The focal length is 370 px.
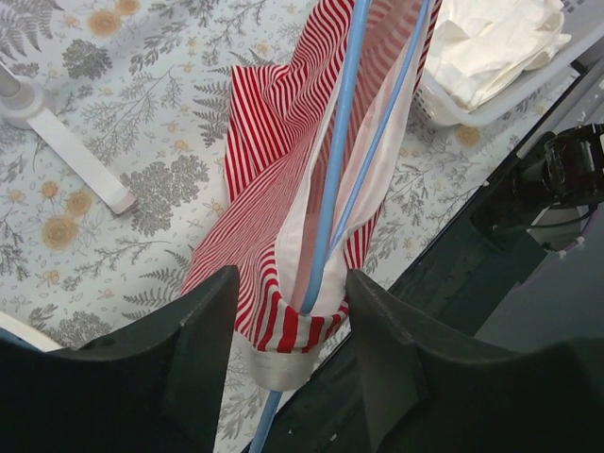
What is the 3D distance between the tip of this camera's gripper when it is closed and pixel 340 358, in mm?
346

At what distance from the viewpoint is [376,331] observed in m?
0.10

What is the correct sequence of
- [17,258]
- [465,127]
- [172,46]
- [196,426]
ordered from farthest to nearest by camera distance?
1. [465,127]
2. [172,46]
3. [17,258]
4. [196,426]

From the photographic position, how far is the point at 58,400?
0.137ft

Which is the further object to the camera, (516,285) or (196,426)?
(516,285)

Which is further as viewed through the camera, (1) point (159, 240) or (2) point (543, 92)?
(2) point (543, 92)

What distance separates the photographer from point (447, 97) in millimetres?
425

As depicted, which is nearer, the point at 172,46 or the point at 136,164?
the point at 136,164

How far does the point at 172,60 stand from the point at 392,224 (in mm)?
372

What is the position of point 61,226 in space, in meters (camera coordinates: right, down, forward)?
(-0.281, -0.004, 0.442)

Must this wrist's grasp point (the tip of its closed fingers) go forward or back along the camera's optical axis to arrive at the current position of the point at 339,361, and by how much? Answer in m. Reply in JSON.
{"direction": "forward", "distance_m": 0.310}

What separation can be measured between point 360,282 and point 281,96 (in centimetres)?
39.0

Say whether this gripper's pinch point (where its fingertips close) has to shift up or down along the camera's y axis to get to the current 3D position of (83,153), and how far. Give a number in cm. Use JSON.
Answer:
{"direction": "up", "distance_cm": 11.0}

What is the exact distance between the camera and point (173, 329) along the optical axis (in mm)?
82

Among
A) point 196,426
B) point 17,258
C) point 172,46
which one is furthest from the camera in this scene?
point 172,46

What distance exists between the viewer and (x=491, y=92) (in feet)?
1.58

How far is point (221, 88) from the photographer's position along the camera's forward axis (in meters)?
0.50

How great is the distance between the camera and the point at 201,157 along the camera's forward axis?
481 millimetres

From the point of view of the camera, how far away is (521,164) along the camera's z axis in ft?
1.76

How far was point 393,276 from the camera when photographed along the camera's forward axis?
0.49m

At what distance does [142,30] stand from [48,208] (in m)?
0.27

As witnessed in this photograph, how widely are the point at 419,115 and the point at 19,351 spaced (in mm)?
556

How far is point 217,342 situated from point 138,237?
384mm

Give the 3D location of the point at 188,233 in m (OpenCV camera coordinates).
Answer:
(-0.132, 0.005, 0.461)

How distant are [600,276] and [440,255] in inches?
9.81

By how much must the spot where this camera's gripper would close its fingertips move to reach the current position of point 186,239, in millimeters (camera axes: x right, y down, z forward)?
(-133, -6, 310)

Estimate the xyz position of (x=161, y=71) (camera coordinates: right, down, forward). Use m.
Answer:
(-0.179, -0.214, 0.495)
